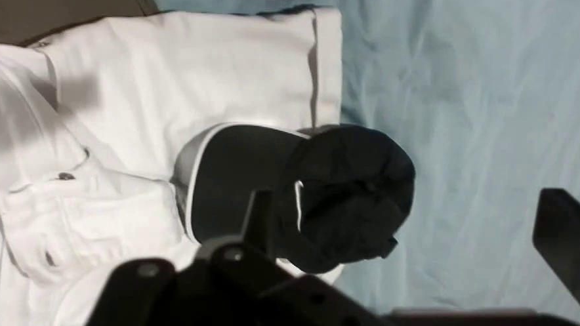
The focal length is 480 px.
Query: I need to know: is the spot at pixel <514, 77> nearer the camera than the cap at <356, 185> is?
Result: No.
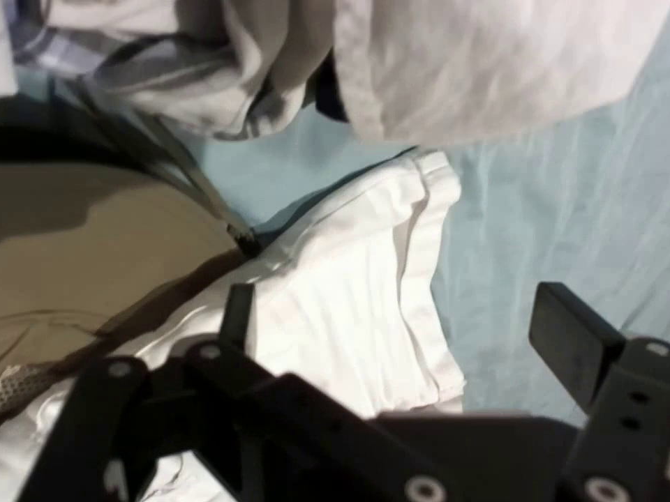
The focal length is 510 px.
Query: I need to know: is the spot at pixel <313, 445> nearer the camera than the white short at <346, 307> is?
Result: Yes.
